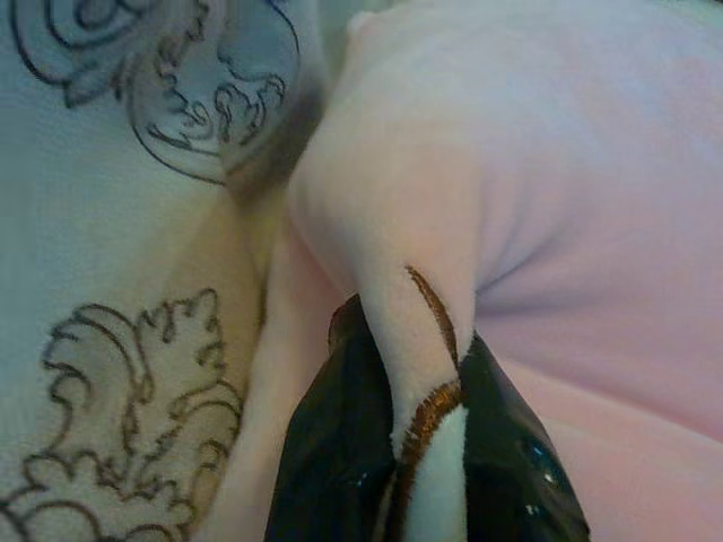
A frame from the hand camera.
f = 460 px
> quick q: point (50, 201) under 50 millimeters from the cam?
nope
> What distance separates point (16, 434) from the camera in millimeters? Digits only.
87
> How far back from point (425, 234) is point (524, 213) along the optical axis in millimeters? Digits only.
28
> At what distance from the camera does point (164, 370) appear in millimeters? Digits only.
106
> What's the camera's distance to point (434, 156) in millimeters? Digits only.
92
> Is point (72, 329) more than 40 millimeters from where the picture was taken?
yep
